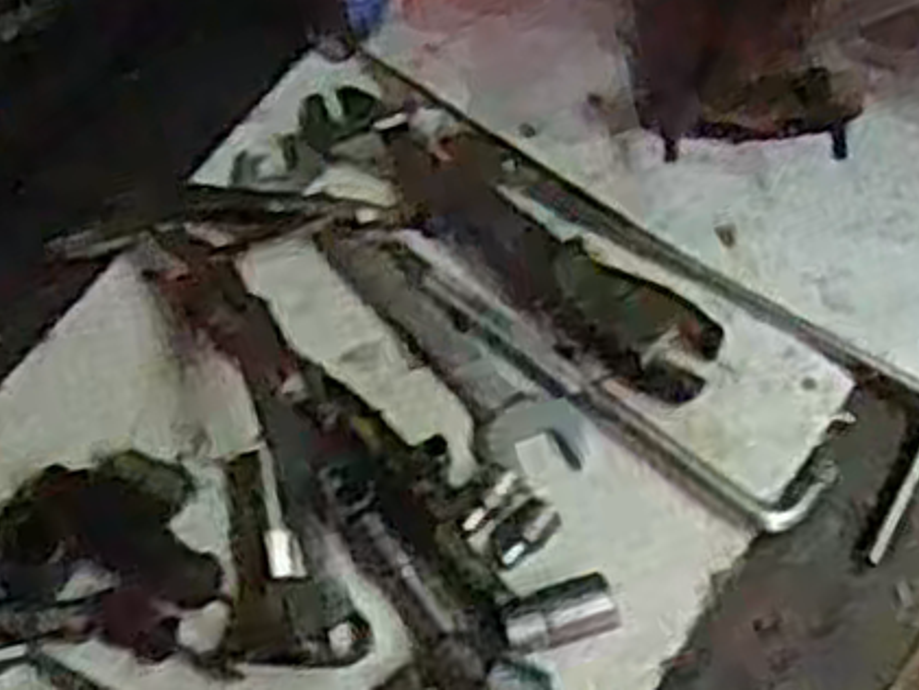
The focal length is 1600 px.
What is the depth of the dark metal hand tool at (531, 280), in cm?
88.7
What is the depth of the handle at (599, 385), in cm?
85.8
